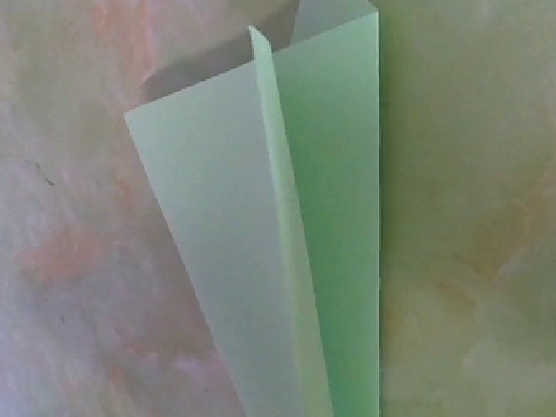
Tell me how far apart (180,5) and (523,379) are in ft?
0.34

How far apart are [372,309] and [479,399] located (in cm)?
2.7

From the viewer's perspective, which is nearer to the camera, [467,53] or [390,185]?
[467,53]

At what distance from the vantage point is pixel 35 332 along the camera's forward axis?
0.30m

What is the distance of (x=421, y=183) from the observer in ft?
0.37

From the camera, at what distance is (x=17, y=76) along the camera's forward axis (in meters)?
0.21

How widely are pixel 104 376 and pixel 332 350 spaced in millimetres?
145

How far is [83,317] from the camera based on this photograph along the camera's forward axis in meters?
0.25

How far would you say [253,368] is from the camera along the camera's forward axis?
17.0 centimetres

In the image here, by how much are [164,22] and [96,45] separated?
0.03 m

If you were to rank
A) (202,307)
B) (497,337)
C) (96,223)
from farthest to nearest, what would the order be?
1. (96,223)
2. (202,307)
3. (497,337)

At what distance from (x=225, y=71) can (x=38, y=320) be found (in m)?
0.19

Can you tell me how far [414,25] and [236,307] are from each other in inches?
3.49

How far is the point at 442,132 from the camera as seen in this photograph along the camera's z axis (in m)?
0.10

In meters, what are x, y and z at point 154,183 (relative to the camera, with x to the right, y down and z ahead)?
(-0.033, -0.007, 0.174)

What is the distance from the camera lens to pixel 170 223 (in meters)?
0.17

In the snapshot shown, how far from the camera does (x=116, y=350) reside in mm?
237

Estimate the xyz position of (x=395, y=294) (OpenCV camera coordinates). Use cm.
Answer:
(2.3, 1.7, 12.6)

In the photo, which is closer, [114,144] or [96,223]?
[114,144]

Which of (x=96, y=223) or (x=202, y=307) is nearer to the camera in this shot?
(x=202, y=307)

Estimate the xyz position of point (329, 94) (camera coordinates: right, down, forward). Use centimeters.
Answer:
(0.9, -2.1, 11.6)

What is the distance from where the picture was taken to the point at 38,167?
22.7 centimetres

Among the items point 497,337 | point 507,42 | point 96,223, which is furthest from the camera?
point 96,223
